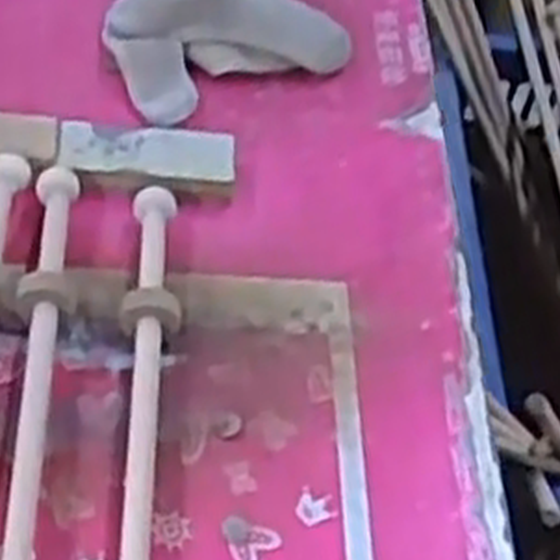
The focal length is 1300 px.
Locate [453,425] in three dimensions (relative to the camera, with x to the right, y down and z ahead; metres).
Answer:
(0.070, 0.059, 0.536)

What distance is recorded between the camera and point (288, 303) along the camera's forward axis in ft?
1.846

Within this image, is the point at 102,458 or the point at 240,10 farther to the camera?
the point at 240,10

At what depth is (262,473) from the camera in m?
0.506

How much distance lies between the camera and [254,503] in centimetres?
50.0

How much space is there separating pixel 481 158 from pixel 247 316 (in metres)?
0.577

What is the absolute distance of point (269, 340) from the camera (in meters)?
0.553

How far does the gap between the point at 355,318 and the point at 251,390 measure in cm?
6.2

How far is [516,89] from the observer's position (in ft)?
3.628

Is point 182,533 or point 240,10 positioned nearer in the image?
point 182,533

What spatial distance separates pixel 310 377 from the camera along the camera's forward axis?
0.544 metres

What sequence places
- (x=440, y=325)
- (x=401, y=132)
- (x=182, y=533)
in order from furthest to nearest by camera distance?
(x=401, y=132), (x=440, y=325), (x=182, y=533)

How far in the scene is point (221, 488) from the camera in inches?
19.73

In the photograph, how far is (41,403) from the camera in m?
0.516

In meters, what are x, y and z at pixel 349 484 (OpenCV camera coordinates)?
(0.027, 0.079, 0.510)

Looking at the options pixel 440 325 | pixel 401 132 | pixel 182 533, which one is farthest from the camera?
pixel 401 132

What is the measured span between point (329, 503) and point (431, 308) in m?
0.112

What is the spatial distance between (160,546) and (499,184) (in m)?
0.675

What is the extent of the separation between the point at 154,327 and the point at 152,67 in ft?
0.516

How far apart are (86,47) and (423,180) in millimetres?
183

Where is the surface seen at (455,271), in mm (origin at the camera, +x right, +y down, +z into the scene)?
(78, -4, 590)

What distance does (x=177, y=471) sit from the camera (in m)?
0.506

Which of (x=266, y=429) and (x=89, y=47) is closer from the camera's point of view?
(x=266, y=429)
